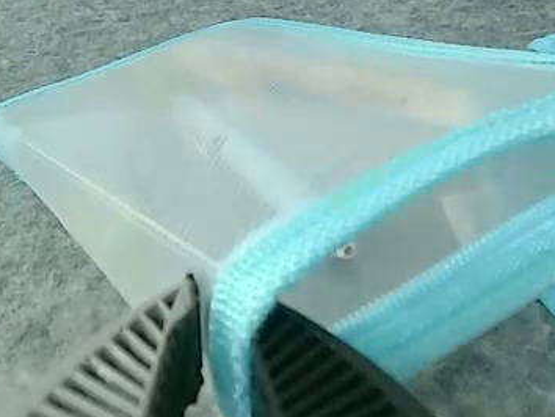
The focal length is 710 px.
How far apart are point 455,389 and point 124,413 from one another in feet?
0.442

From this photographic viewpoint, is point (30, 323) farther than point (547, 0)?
No

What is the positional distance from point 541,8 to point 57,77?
21.7 centimetres

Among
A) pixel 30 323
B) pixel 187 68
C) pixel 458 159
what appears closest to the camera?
pixel 458 159

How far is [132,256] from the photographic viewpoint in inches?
9.08

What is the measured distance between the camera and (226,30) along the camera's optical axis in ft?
1.032

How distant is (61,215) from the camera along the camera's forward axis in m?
0.260

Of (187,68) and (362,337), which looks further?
(187,68)

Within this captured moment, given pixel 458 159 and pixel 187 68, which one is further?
pixel 187 68

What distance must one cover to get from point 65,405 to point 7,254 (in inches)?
6.85

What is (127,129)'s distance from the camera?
10.65 inches

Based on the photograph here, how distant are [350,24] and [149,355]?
243 mm

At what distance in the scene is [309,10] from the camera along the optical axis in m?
0.328

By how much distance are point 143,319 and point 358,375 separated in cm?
3.6

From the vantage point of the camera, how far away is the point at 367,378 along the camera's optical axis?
101 millimetres

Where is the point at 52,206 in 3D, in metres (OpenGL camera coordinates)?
(-0.084, 0.001, -0.264)

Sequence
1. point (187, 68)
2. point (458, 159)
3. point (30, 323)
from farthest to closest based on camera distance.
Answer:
point (187, 68), point (30, 323), point (458, 159)

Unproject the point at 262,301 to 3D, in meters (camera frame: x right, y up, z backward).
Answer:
(-0.002, -0.015, -0.114)

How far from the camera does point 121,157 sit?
0.858 ft

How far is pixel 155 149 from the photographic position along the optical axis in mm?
253

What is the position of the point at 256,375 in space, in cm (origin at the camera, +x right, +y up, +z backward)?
(-0.3, -2.5, -11.0)

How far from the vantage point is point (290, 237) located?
117mm

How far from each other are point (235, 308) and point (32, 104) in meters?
0.218
